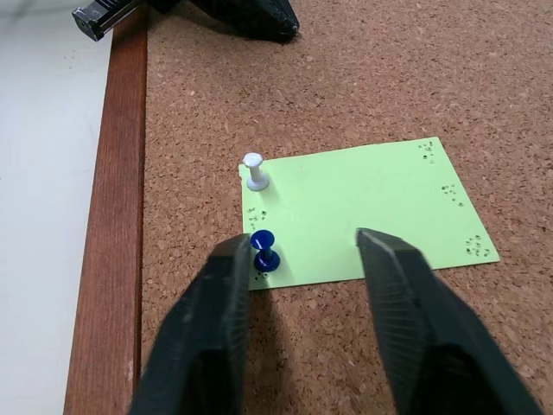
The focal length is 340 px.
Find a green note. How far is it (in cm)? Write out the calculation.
Position in the image: (400, 189)
Endpoints: (243, 226), (469, 199)
Span in the image = sqrt((469 - 243)^2 + (226 - 199)^2) = 228 px
Physical span: about 7.6 cm
Distance = focal length * physical span / span in the image = 340 * 7.6 / 228 = 11.3 cm
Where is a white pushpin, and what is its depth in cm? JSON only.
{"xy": [257, 181], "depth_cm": 11.9}
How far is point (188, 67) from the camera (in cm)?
16.4
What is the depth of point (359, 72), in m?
0.154
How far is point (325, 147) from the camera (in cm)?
13.0
